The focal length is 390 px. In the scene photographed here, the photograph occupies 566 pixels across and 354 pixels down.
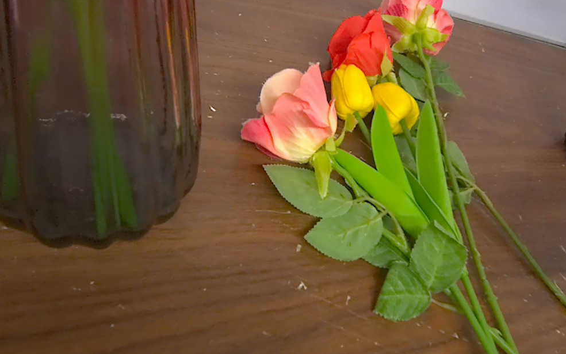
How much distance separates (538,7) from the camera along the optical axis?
1.951 ft

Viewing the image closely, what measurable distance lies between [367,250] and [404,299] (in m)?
0.035

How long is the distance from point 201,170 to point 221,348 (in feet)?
0.339

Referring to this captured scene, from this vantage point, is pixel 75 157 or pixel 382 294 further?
pixel 382 294

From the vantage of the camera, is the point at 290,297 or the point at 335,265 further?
the point at 335,265

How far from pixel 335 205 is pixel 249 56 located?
15.7 cm

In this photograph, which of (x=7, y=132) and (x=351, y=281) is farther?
(x=351, y=281)

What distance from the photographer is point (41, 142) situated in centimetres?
15.5

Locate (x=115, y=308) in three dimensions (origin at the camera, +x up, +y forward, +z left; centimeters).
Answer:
(-5.9, 19.8, 7.9)

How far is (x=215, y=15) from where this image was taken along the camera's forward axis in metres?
0.359

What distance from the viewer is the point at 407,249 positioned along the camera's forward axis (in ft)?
0.840

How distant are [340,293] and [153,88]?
0.155 metres

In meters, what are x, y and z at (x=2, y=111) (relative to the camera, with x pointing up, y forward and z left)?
(0.022, 0.150, 0.100)

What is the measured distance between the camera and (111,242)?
21.2cm

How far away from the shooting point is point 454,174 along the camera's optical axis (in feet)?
1.048

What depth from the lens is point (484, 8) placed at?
0.580m

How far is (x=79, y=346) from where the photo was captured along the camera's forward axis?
0.186 m

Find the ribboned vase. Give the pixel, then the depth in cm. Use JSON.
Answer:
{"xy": [68, 25], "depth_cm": 12.7}
